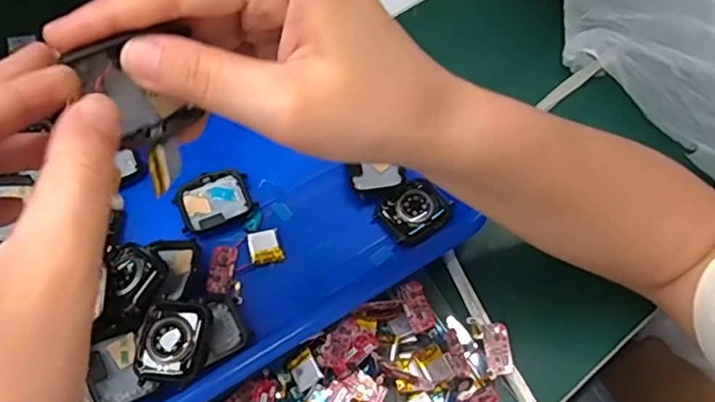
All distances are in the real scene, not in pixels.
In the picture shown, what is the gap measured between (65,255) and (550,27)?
40.8 cm

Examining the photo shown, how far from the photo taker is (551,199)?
0.254 meters

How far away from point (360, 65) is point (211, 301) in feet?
0.640

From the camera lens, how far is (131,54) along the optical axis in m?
0.178

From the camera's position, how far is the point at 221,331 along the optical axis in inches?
12.66

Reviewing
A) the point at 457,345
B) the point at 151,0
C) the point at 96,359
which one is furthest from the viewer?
the point at 457,345

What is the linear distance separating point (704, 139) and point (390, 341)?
0.250 m

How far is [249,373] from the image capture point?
0.317 m

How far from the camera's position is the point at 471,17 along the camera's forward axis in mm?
457

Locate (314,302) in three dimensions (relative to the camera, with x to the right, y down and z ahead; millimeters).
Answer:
(-25, 61, 344)

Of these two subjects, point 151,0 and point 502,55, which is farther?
point 502,55

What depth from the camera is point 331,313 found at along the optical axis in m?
0.343

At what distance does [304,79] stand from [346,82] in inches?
0.53

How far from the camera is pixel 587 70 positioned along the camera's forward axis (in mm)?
430

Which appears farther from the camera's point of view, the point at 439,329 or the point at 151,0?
the point at 439,329

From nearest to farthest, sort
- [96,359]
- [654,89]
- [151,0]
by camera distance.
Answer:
1. [151,0]
2. [96,359]
3. [654,89]

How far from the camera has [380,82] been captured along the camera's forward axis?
7.25 inches

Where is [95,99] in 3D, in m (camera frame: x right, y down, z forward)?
(-0.075, -0.029, 0.164)

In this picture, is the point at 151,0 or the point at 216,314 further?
the point at 216,314

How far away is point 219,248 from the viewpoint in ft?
1.147

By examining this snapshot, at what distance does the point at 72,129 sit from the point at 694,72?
368mm

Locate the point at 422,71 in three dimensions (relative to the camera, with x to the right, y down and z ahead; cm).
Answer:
(2.2, -4.5, 19.8)

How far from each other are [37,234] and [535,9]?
414 mm
